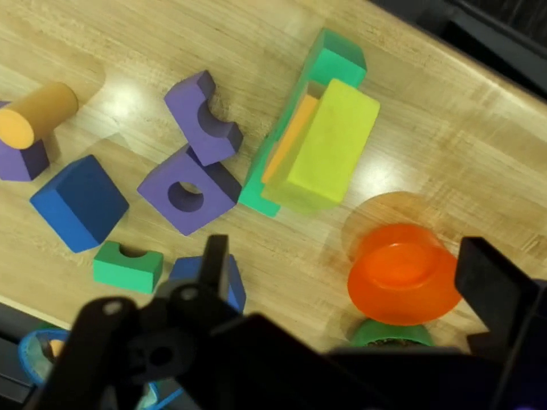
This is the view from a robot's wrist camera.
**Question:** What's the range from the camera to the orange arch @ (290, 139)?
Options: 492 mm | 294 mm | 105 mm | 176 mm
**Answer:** 294 mm

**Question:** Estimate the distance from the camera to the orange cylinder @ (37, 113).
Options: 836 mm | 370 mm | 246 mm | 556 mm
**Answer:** 370 mm

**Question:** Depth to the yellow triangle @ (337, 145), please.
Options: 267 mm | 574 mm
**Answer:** 267 mm

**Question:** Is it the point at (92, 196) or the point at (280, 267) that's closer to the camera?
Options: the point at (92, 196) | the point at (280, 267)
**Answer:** the point at (92, 196)

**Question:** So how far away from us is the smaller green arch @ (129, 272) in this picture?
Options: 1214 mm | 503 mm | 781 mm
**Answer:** 503 mm

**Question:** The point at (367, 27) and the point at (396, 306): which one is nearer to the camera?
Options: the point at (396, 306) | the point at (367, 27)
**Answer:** the point at (367, 27)

